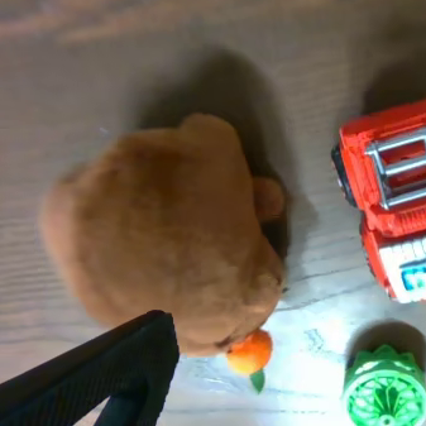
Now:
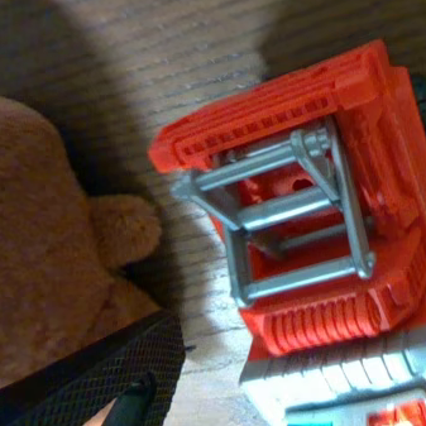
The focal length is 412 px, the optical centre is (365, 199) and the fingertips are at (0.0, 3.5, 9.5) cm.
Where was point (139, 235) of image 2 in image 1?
[276, 203]
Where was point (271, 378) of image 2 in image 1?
[394, 247]
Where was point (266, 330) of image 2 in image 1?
[394, 222]
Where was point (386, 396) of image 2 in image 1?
out of view
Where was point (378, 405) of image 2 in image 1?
out of view
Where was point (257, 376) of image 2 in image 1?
[386, 246]
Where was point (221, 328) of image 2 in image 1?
[309, 274]
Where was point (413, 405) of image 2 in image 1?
out of view
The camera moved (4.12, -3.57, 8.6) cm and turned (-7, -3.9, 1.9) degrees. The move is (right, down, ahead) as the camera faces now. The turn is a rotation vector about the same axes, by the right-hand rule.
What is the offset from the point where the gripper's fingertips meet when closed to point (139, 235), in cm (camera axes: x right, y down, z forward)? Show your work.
Same point in image 1: (276, 203)
Lens distortion: small
With the camera's turn undone = (276, 203) rotated by (7, 3.9, -1.9) degrees = (304, 155)
Parallax in x = 304 - 139 = 165 px
Pixels from centre = 304 - 365 = -61 px
Depth = (focal length * move right - pixels from centre * move ahead) / parallax = (412 * 4.12 - (-61) * 8.6) / 165 = (1697.44 - (-524.6)) / 165 = 2222.04 / 165 = 13.5 cm
Right of the camera = (x - centre x) * depth / focal length = (139 - 365) * 13.5 / 412 = -7.4 cm
Down from the camera = (y - centre y) * depth / focal length = (235 - 199) * 13.5 / 412 = 1.2 cm
Offset = (right, down, depth) - fingertips = (-7.4, 1.2, 13.5) - (0.0, 3.5, 9.5) = (-7.4, -2.3, 4.0) cm
Between the fingers? no
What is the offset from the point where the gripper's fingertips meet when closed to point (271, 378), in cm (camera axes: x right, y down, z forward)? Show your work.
Same point in image 1: (394, 247)
Lens distortion: small
With the camera's turn undone = (394, 247) rotated by (7, 3.9, -1.9) degrees = (423, 195)
Parallax in y = 195 - 378 = -183 px
Pixels from centre = 195 - 199 = -4 px
Depth = (focal length * move down - pixels from centre * move ahead) / parallax = (412 * (-3.57) - (-4) * 8.6) / (-183) = (-1470.84 - (-34.4)) / (-183) = -1436.44 / (-183) = 7.8 cm
Right of the camera = (x - centre x) * depth / focal length = (271 - 365) * 7.8 / 412 = -1.8 cm
Down from the camera = (y - centre y) * depth / focal length = (378 - 199) * 7.8 / 412 = 3.4 cm
Offset = (right, down, depth) - fingertips = (-1.8, 3.4, 7.8) - (0.0, 3.5, 9.5) = (-1.8, -0.1, -1.7) cm
Between the fingers? yes
